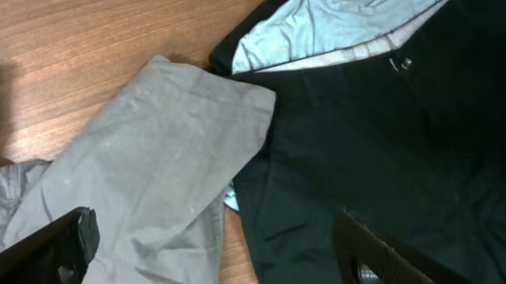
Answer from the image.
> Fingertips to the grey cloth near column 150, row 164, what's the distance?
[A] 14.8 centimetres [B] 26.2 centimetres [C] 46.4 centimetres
B
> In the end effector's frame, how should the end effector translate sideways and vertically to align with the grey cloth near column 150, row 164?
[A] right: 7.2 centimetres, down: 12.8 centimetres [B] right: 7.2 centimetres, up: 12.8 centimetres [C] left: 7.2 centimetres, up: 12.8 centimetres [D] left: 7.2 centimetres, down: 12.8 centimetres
D
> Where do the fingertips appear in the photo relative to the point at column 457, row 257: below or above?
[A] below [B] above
B
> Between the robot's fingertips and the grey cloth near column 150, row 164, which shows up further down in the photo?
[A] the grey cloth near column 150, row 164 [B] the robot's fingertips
B
